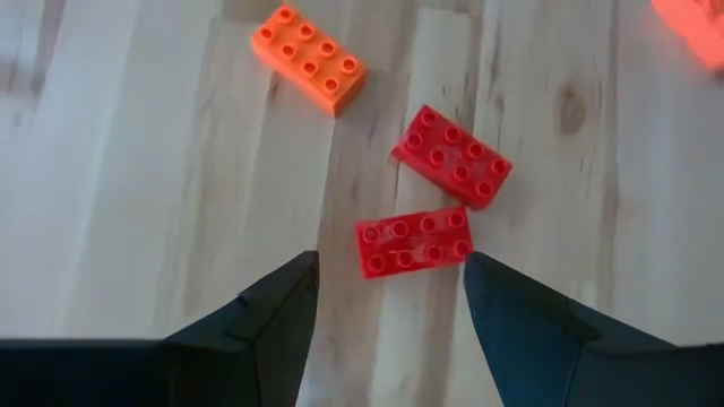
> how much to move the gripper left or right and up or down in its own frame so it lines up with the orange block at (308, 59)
44 millimeters to the left / 64 millimeters up
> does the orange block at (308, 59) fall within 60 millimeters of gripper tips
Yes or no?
No
